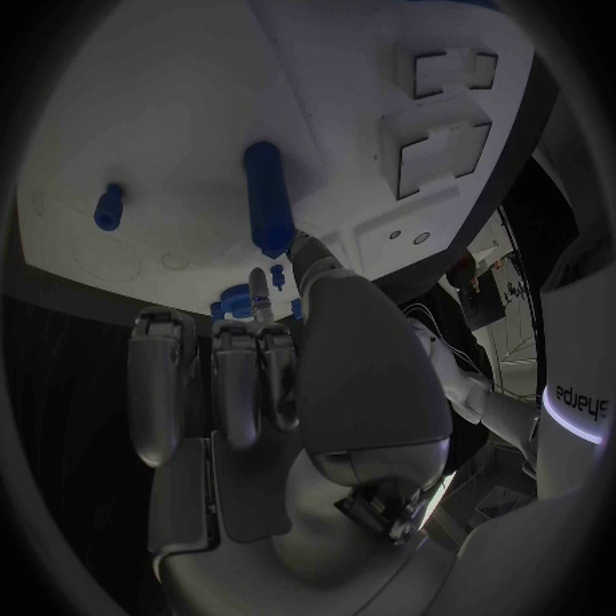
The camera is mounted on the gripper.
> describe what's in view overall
A grey multi-fingered robot hand reaches toward a white work surface holding several blue parts and some white open-topped fixtures. A white robot body marked "sharpa" or similar is on the right. The scene is dim, with a dark fisheye border.
> Estimate the camera's range to point (x=233, y=181).
approximately 7.3cm
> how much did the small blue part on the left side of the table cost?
Can't tell from a photo.
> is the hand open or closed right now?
It looks partly open, with the thumb and one finger extended and the other fingers curled.
